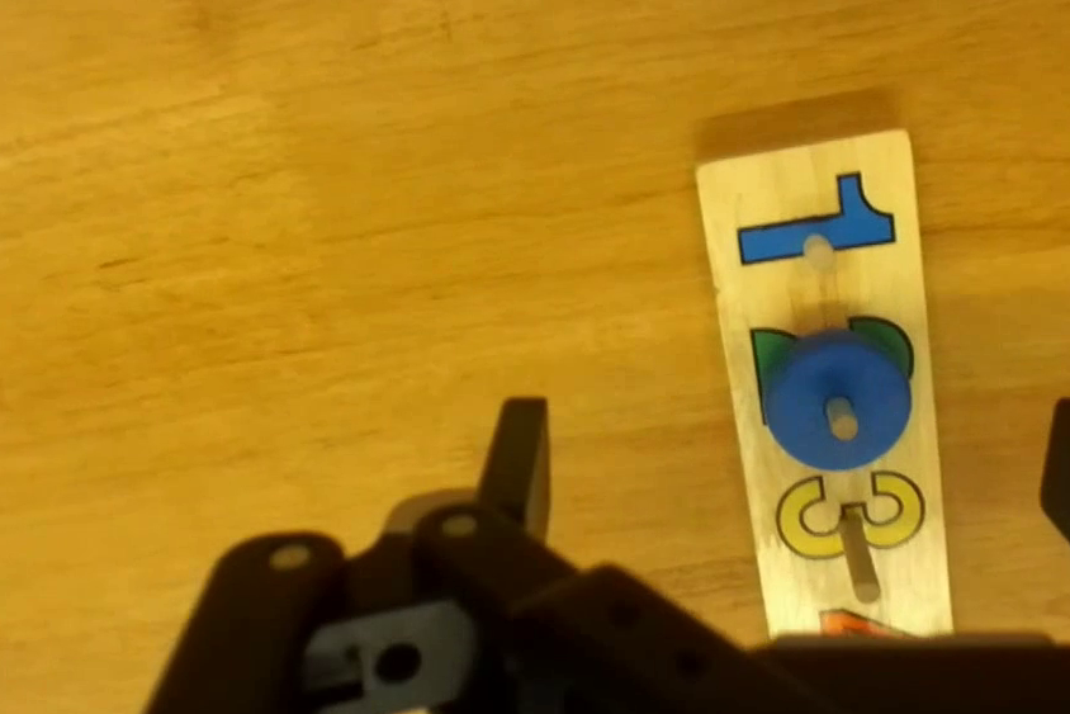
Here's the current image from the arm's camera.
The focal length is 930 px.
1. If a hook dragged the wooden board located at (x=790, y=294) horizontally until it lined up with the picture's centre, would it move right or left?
left
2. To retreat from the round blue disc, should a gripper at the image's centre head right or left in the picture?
left
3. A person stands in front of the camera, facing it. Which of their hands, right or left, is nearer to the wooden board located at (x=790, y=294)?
left
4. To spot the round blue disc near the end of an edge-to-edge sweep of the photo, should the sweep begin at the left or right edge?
left
